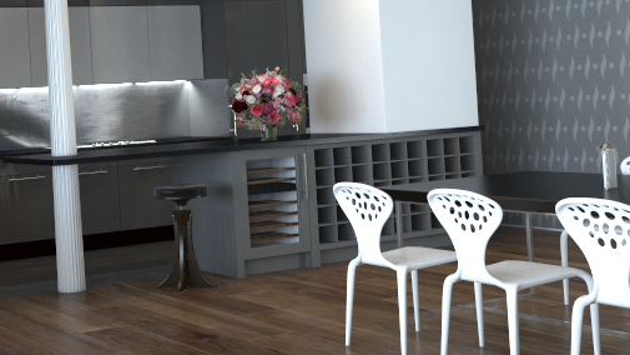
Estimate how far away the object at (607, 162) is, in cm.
535.0
